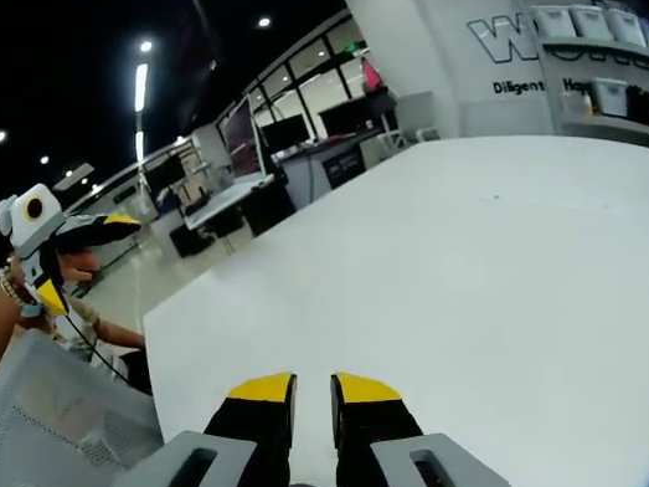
Between the spot at 215,293 and the spot at 459,165, the one that comes first in depth is the spot at 215,293.
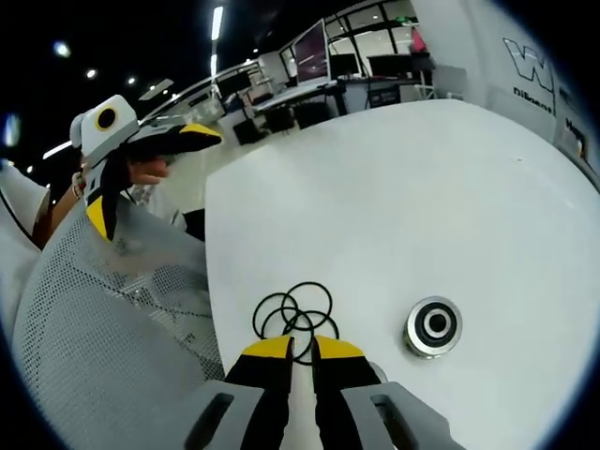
Between the spot at 374,293 and the spot at 371,198, the one that comes first in depth is the spot at 374,293.
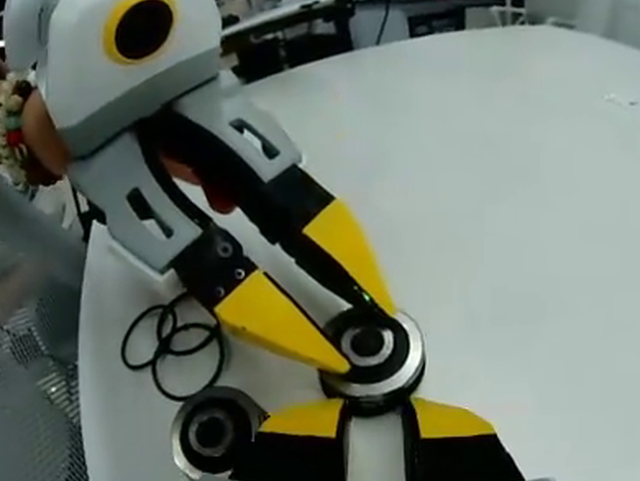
Between the spot at 498,348 and the spot at 388,214, the one that comes first in depth is the spot at 498,348.
